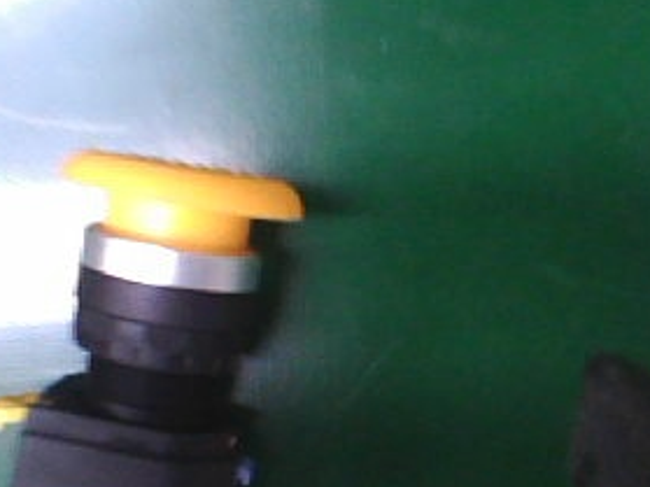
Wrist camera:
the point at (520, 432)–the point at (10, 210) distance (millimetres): 95
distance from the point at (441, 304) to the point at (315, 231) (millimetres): 25
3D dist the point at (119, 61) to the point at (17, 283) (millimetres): 43
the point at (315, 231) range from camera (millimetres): 199
